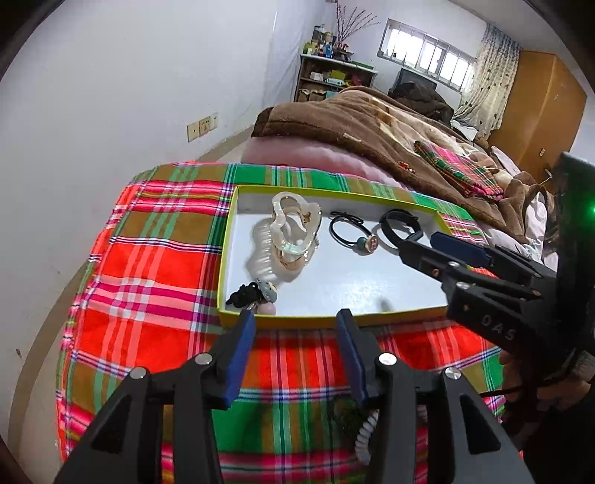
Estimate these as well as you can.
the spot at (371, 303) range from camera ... 20.8 centimeters
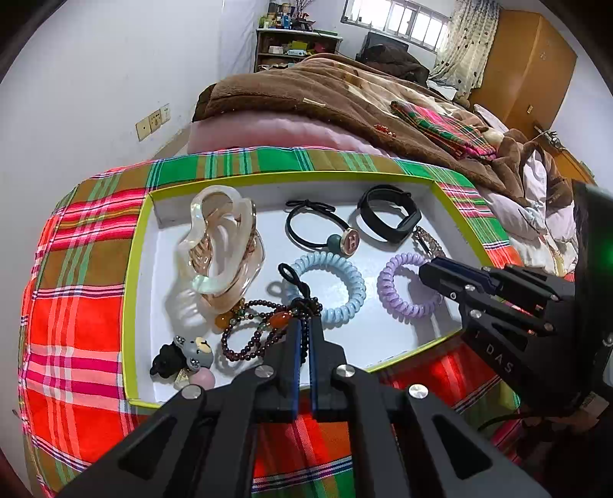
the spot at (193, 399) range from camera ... 6.0 centimeters
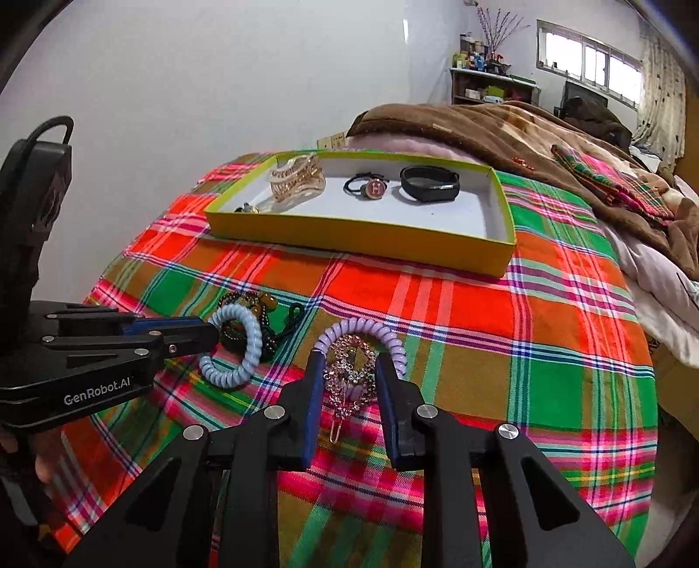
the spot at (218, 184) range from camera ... 35.6 centimeters
